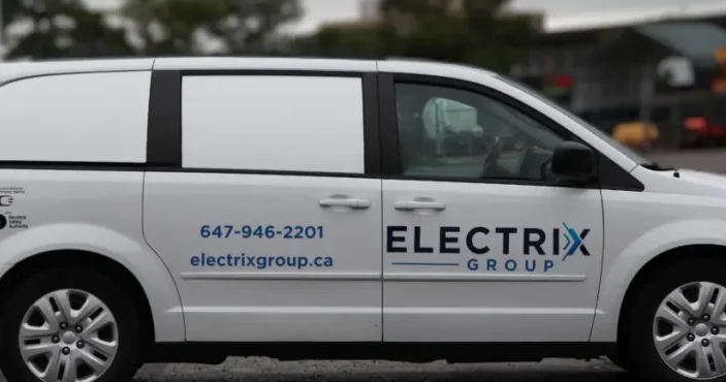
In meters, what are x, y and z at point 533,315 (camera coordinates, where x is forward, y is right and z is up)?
(7.77, 0.84, -0.61)

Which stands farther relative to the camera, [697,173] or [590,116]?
[590,116]

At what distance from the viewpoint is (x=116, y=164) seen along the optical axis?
25.6 feet

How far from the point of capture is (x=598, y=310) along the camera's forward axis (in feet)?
25.5

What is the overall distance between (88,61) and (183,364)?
8.13 ft

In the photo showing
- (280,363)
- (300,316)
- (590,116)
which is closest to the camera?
(300,316)

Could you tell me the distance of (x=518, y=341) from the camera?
778 centimetres

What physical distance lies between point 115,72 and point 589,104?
54555 mm

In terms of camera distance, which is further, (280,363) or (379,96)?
(280,363)

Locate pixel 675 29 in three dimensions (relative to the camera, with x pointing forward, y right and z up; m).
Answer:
(59.74, 11.87, 6.13)

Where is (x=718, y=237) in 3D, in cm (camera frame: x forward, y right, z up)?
(773, 175, -23)

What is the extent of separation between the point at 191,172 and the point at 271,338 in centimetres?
90

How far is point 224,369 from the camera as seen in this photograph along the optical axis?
951cm

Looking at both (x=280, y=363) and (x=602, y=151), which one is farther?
(x=280, y=363)

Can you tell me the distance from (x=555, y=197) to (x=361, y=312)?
111cm

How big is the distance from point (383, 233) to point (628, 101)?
52782 millimetres

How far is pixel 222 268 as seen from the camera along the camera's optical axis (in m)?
7.76

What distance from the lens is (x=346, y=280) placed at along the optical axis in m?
7.74

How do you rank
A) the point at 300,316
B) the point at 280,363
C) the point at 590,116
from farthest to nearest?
1. the point at 590,116
2. the point at 280,363
3. the point at 300,316

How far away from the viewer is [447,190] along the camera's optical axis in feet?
25.4

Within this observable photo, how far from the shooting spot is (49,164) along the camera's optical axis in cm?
780

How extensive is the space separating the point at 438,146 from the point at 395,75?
1.40 feet

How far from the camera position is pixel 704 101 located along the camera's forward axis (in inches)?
2210
